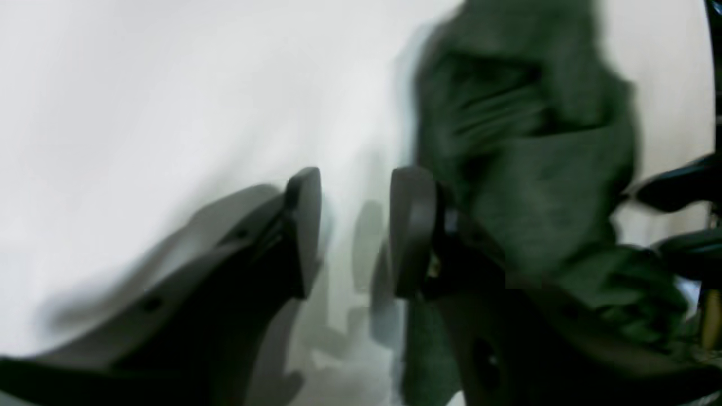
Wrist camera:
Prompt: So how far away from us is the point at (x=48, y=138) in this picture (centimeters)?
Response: It's about 8.9 cm away.

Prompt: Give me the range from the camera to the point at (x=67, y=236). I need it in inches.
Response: Depth: 3.7 in.

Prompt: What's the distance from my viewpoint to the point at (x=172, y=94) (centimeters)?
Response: Its depth is about 10.4 cm.

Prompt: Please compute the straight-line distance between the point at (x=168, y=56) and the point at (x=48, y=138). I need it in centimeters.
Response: Estimated: 4.3 cm.

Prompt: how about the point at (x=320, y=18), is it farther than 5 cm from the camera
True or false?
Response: True.

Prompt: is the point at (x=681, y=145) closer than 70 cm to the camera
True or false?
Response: True.

